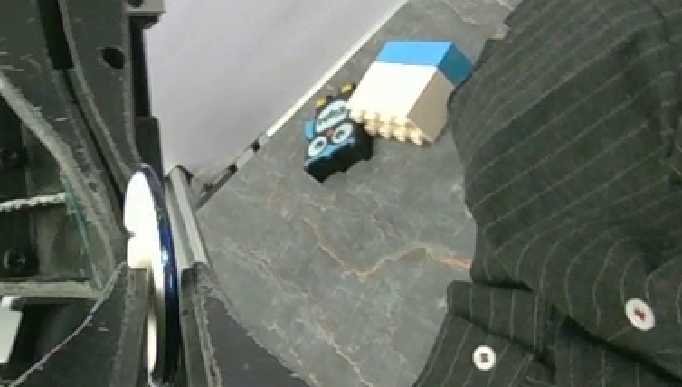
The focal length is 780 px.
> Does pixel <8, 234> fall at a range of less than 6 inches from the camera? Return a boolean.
False
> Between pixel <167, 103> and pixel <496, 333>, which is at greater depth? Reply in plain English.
pixel <167, 103>
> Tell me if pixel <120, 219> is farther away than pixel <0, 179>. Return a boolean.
False
